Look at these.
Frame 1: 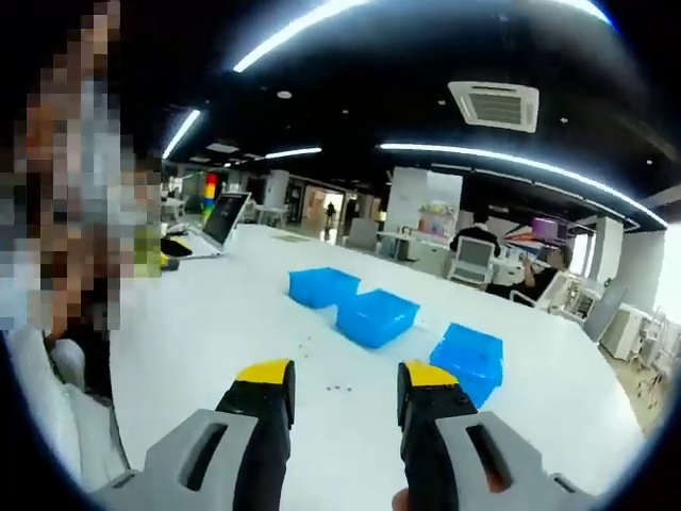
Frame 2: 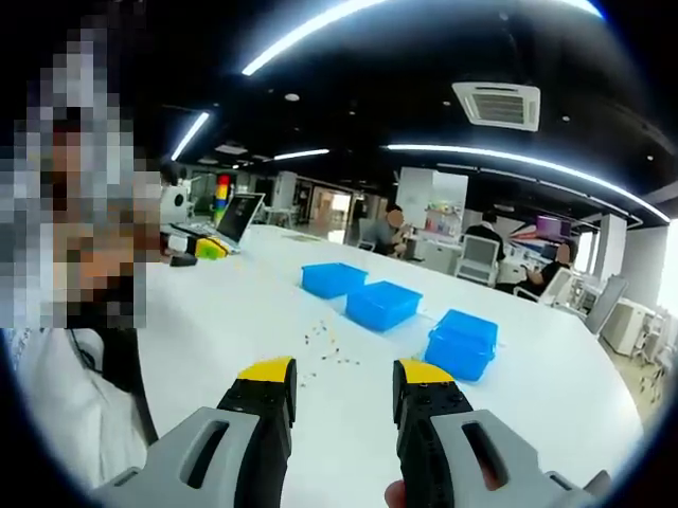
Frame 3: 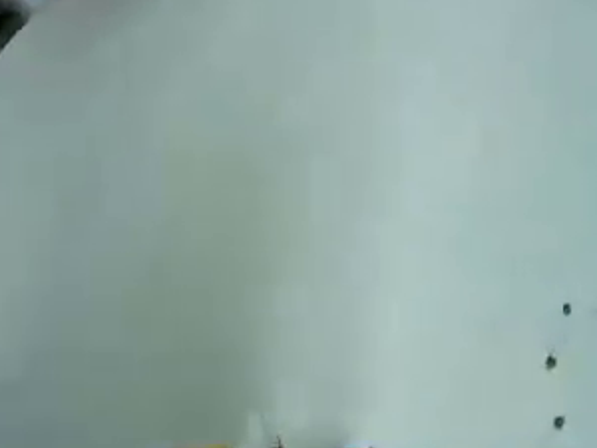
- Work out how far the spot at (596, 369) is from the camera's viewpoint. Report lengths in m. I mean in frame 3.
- 0.14 m
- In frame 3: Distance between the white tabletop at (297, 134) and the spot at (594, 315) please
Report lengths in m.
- 0.16 m
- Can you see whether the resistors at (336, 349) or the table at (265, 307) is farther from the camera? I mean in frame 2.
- the table
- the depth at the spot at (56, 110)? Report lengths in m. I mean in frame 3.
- 0.17 m
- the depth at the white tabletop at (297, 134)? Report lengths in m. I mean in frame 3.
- 0.17 m
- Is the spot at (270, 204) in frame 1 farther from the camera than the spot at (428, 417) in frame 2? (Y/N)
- Y
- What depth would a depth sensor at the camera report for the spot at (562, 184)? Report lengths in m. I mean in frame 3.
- 0.18 m
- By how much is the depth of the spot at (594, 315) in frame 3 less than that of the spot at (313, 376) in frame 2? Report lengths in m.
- 0.11 m
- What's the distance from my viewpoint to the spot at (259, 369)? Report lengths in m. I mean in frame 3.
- 0.13 m
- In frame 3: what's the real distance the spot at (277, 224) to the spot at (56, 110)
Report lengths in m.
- 0.12 m
